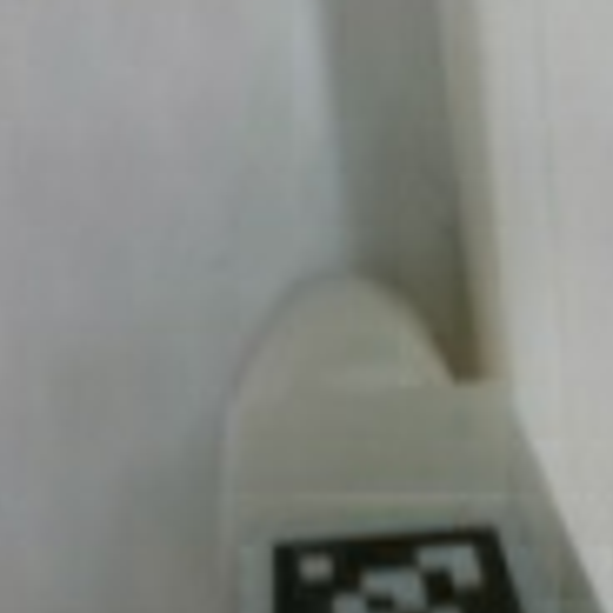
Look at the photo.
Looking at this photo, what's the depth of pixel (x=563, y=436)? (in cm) 11.7 centimetres
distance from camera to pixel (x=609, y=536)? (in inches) 4.7 inches
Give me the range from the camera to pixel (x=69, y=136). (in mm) 136 millimetres
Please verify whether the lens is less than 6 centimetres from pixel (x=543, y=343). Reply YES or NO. NO
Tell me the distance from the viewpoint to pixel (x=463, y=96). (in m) 0.126 metres
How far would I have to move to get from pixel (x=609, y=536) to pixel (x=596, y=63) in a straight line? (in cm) 3.0 centimetres
